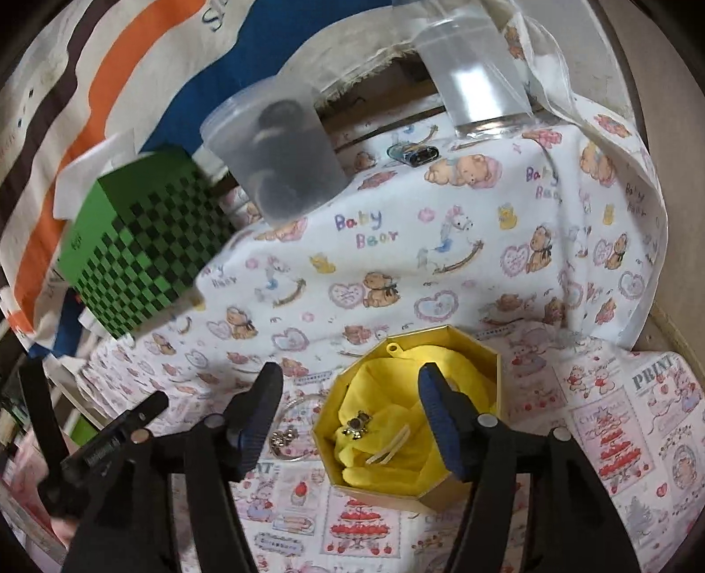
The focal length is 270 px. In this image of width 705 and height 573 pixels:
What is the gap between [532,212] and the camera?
15.2 cm

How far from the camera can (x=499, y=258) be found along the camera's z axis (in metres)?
0.171

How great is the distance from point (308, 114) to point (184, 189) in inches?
6.16

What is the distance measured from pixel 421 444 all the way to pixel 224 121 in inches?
9.70

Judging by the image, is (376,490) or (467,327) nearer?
(376,490)

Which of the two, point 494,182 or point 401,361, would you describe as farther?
point 401,361

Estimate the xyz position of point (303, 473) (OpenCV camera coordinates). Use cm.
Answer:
(-3.8, 14.4, 17.3)

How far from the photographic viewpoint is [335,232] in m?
0.175

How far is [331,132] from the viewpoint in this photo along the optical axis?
24.6 centimetres

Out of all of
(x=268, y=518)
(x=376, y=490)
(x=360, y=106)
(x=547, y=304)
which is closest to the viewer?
(x=376, y=490)

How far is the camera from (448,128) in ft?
0.701

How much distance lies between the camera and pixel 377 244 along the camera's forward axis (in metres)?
0.175

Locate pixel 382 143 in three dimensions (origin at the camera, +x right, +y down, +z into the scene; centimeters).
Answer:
(2.9, -13.8, 23.6)

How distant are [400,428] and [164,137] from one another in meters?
0.358

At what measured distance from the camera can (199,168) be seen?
25.3 centimetres

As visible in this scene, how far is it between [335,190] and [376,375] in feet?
0.463

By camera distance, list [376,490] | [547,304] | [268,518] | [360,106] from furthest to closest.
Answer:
[360,106], [547,304], [268,518], [376,490]

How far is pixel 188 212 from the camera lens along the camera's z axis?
23.1 cm

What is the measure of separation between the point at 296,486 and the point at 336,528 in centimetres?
5.0

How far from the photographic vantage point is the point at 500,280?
0.595ft

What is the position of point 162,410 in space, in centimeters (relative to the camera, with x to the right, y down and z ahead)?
(-16.1, 10.3, 17.1)

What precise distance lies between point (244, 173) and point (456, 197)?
5.95 inches

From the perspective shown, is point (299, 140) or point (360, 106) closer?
point (299, 140)
